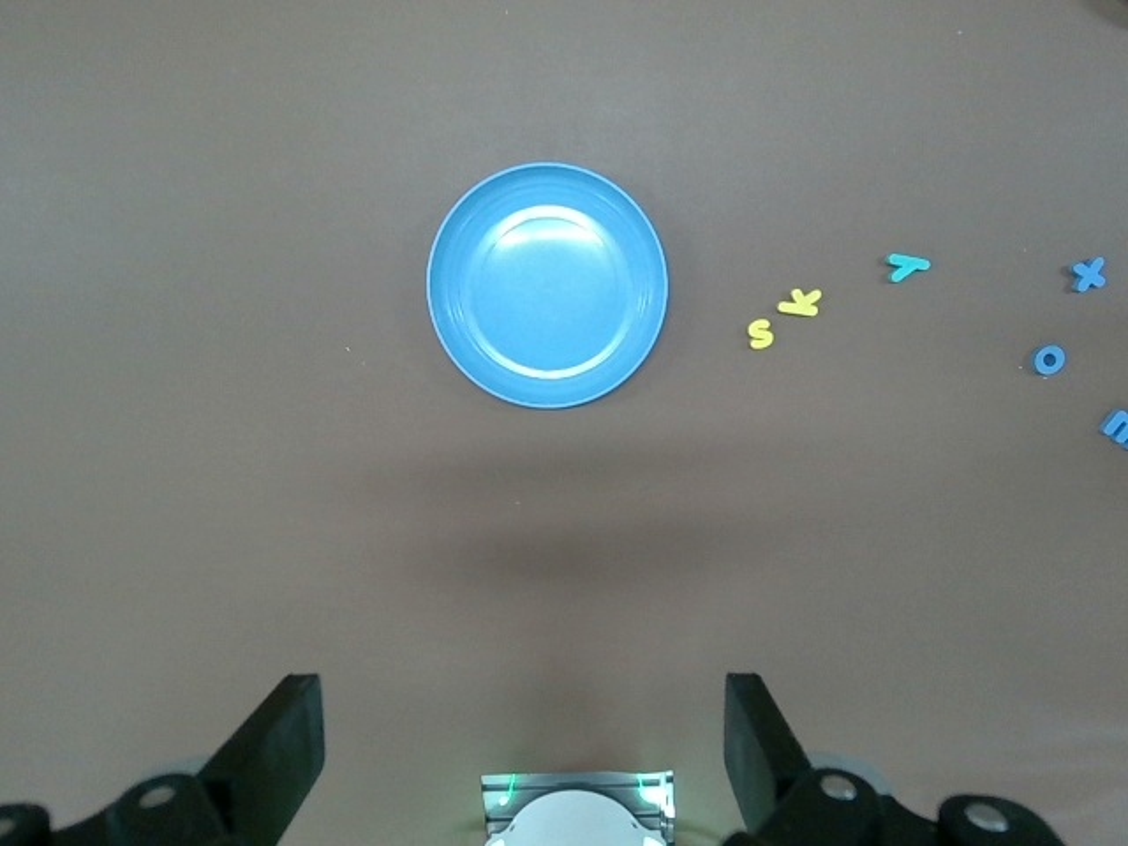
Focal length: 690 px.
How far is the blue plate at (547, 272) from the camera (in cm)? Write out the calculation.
Actual size ≈ 19.7 cm
Opposite edges: (548, 164), (548, 408)
Size in the image = 408 − 164 = 244 px
Depth = focal length × actual size ÷ size in the image = 690 × 19.7 ÷ 244 = 55.7 cm
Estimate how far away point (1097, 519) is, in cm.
61.7
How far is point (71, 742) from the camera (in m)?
0.692
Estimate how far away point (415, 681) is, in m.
0.668
